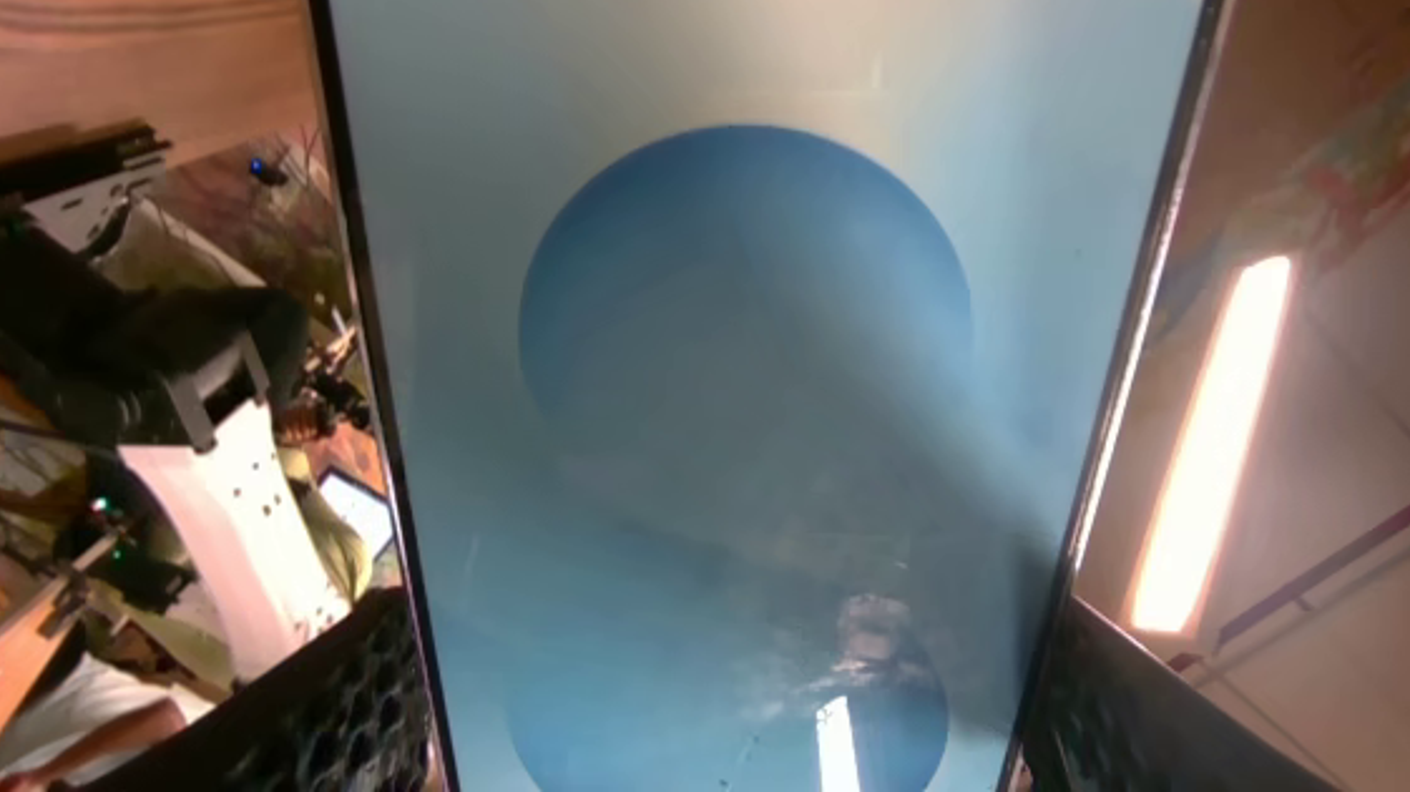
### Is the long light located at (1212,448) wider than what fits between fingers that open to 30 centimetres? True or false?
False.

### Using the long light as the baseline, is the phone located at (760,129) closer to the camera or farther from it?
closer

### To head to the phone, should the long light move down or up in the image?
up

